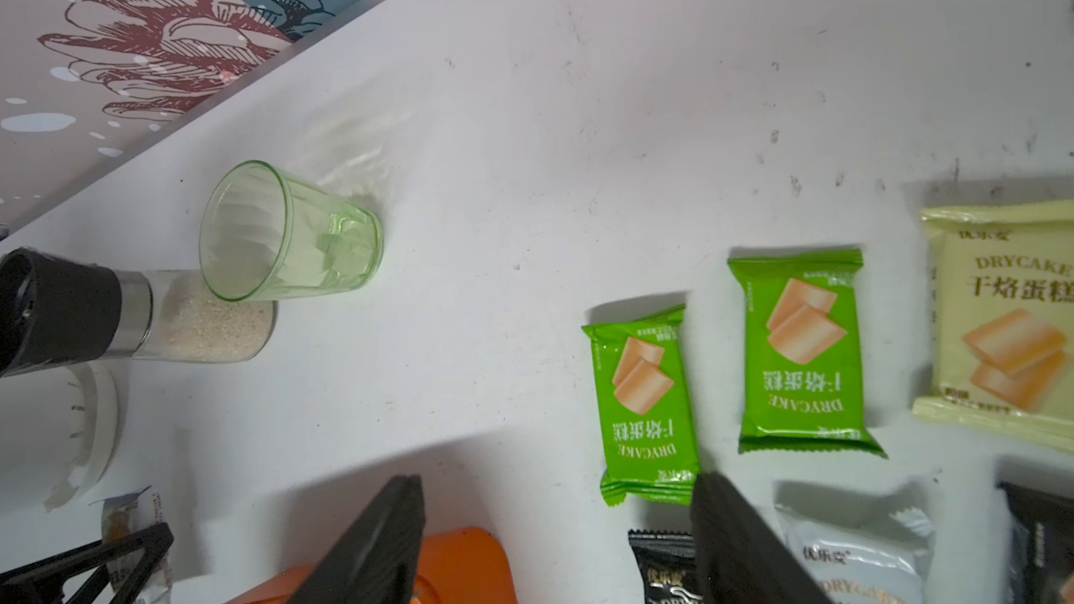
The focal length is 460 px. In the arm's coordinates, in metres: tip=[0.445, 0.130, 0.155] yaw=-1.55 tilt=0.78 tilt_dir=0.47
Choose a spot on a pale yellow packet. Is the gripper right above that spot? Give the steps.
Pale yellow packet: at (1014, 326)
Going straight down, the gripper lands at: (664, 414)
Offset right in the picture ≈ 0.129 m
Offset up in the picture ≈ 0.035 m
Picture right, in the arm's axes = (cos(yaw), sin(yaw)) = (cos(-1.55), sin(-1.55)) = (0.021, -1.000)
Picture up, in the arm's axes = (-sin(yaw), cos(yaw)) = (1.000, 0.021)
Move = offset right * picture right + offset up * picture up = 0.129 * (0.021, -1.000) + 0.035 * (1.000, 0.021) = (0.038, -0.128) m
Goal = tip + move = (0.445, 0.130) + (0.038, -0.128) = (0.483, 0.002) m
Distance to move = sqrt(0.038^2 + (-0.128)^2) = 0.134 m
Lined up (within 0.02 m)? 0.134 >= 0.02, so no
